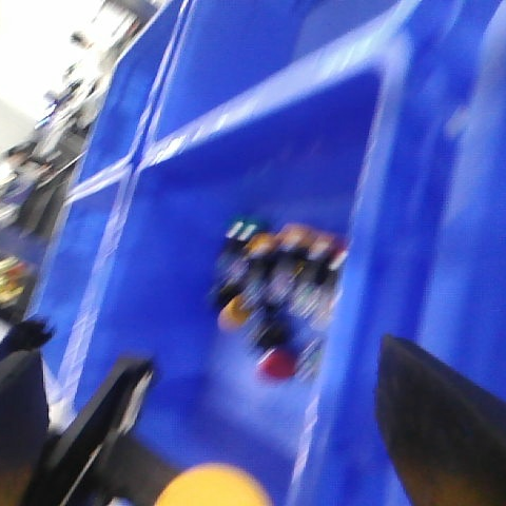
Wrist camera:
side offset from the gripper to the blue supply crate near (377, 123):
Right by 8 centimetres
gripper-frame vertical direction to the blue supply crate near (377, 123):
Up
